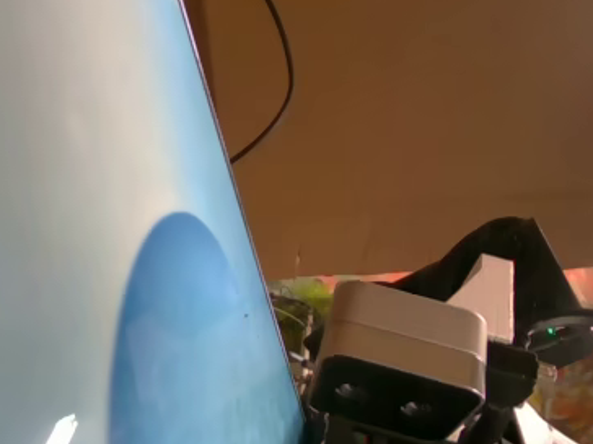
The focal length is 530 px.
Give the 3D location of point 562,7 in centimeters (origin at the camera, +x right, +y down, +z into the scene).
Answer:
(33.9, -27.3, 64.5)

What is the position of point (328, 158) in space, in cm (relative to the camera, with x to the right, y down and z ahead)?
(4.7, -9.0, 75.1)

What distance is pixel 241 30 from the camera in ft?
2.219

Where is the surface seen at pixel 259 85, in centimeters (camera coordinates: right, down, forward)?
(-4.7, -18.1, 70.7)

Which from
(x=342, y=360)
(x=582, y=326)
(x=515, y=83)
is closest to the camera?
(x=342, y=360)

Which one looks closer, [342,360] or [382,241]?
[342,360]

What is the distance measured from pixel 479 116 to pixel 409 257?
243 mm

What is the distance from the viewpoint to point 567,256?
821 millimetres

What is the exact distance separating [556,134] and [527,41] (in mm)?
142

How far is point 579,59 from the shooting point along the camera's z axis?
0.673 meters

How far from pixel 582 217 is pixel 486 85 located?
0.893ft

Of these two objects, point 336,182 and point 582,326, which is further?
point 336,182

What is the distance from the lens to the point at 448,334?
12.3cm

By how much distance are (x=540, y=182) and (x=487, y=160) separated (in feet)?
0.307

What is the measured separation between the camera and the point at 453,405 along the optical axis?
4.90 inches

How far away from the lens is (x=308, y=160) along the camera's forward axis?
75.4 cm

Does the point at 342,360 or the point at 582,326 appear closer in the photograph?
the point at 342,360

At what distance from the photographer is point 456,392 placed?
0.394 ft

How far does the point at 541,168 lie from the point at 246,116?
43.2 centimetres

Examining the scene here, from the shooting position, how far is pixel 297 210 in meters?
0.795

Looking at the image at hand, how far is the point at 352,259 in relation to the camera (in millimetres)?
840

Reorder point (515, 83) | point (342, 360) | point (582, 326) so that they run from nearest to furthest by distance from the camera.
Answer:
point (342, 360), point (582, 326), point (515, 83)
